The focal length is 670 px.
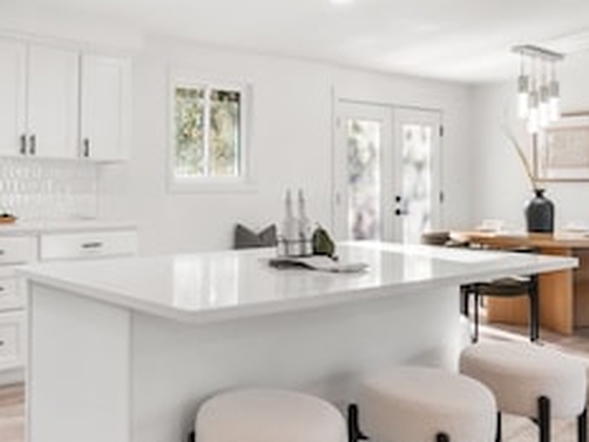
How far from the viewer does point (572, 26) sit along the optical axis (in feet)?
18.0

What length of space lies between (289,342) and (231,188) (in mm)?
3842

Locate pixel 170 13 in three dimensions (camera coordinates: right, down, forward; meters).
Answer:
(-0.88, -1.44, 4.48)

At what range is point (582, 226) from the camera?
6996 millimetres

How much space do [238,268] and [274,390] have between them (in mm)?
438

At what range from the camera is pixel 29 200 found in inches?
175

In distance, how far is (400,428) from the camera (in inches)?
78.7

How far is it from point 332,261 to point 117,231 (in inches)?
90.9

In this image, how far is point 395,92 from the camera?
297 inches

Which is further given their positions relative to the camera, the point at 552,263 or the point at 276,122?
the point at 276,122

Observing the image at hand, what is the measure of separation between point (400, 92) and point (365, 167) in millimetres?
970

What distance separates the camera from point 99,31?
4.45 meters

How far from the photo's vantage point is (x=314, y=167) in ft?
21.9

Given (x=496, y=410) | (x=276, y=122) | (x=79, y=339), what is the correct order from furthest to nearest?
(x=276, y=122) → (x=496, y=410) → (x=79, y=339)

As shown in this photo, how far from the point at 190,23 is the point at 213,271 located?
10.5ft

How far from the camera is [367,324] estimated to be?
95.4 inches

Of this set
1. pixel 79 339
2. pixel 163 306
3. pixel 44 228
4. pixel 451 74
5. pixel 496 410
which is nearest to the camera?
pixel 163 306

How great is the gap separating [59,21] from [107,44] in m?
0.42

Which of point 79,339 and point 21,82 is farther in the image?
point 21,82

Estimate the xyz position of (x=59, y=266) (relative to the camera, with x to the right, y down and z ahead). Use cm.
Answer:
(-78, 15, 207)

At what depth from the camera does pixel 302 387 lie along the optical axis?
220 centimetres

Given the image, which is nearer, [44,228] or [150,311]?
[150,311]

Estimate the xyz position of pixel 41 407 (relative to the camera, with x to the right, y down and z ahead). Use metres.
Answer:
(-0.82, 0.60, 2.04)
